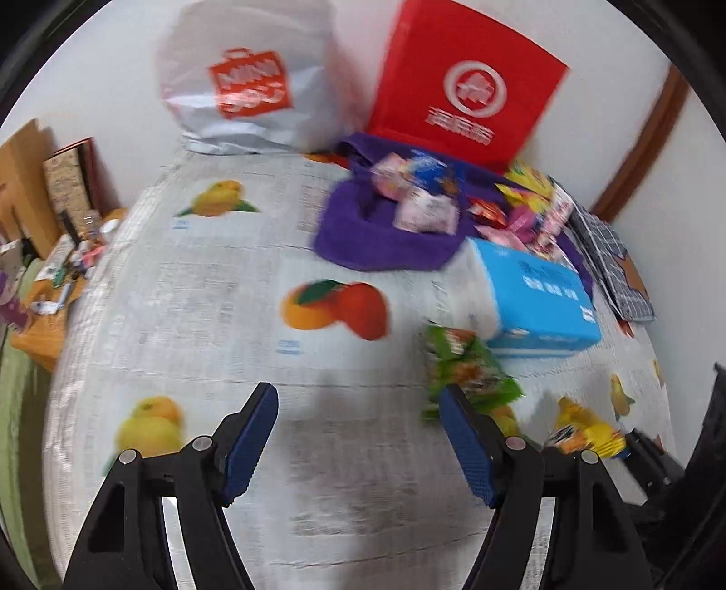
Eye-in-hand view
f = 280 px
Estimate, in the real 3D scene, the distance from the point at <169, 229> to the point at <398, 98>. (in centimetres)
31.9 cm
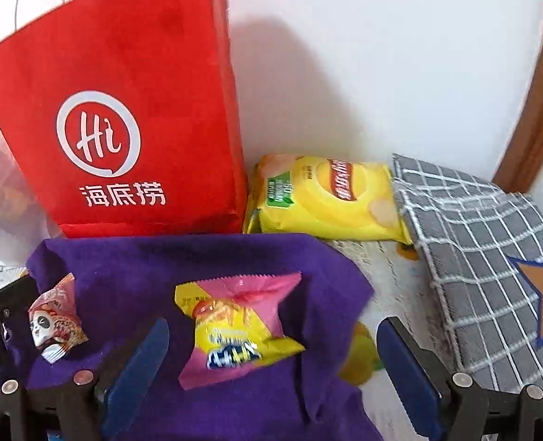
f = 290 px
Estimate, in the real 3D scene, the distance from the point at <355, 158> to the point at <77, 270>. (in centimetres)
39.1 cm
